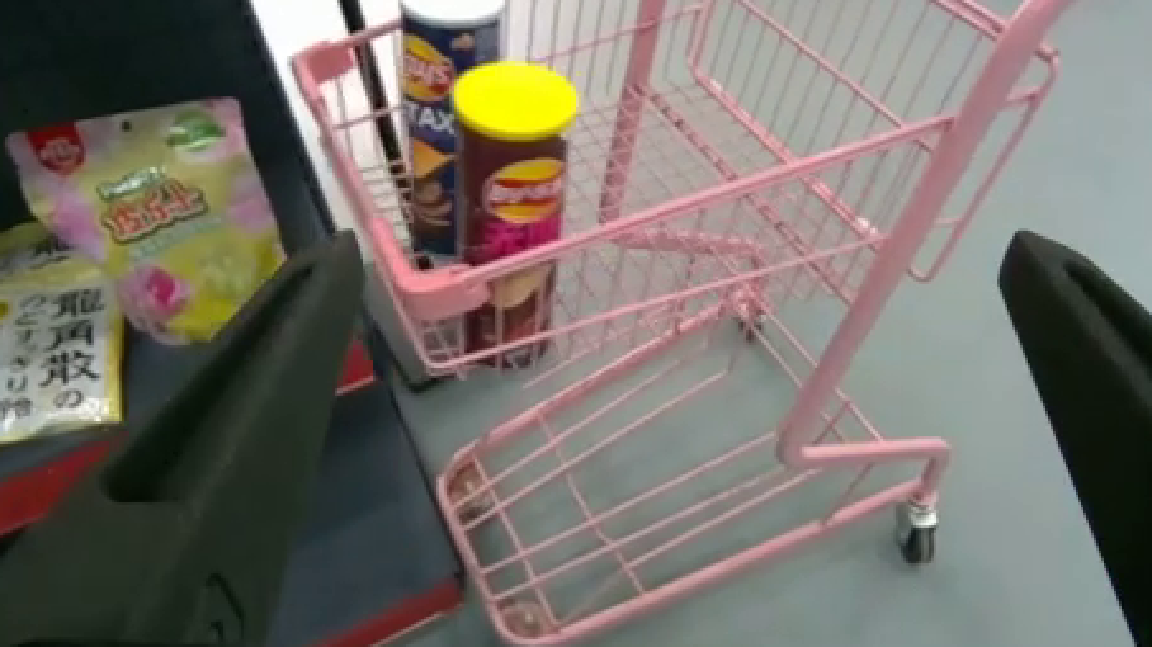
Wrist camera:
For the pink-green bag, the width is 6.1 inches.
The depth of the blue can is 21.9 inches.
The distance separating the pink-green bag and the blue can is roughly 11.5 inches.
